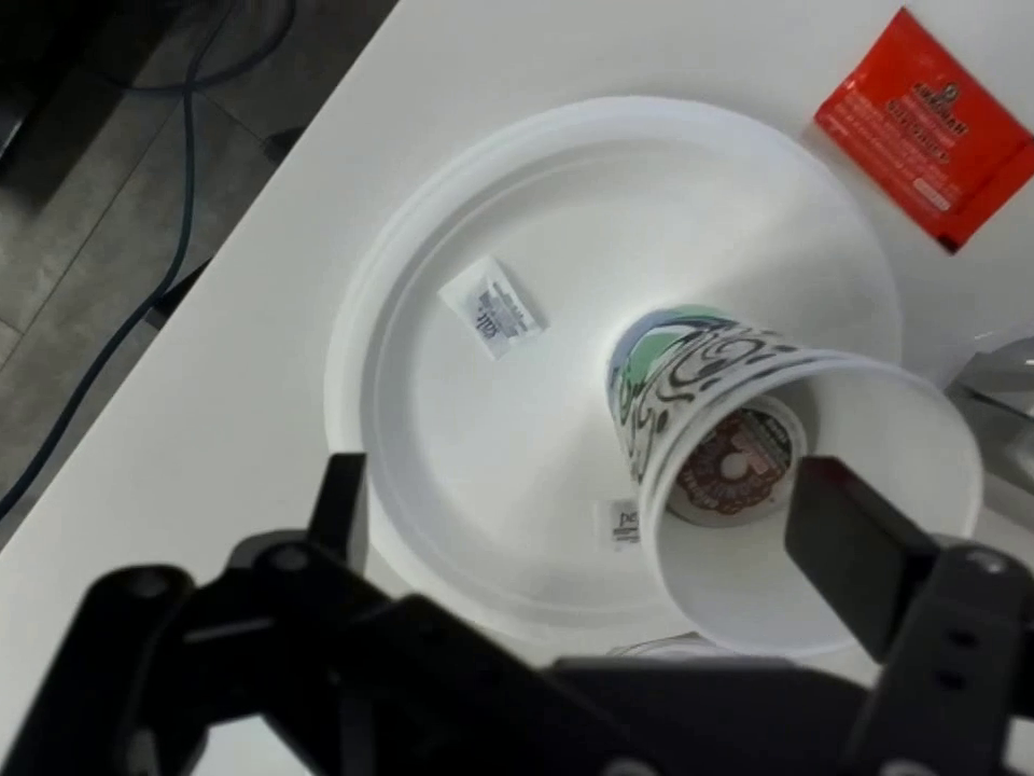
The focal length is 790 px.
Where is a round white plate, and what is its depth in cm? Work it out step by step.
Pixel: (641, 203)
Opposite edges: (413, 585), (768, 128)
Span in pixels = √((768 - 413)² + (585 - 128)²) = 579 px
Actual span ≈ 22.7 cm
Distance = focal length × actual span / span in pixels = 790 × 22.7 / 579 = 31.0 cm
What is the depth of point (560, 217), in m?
0.306
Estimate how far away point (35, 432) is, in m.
1.300
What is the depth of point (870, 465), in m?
0.255
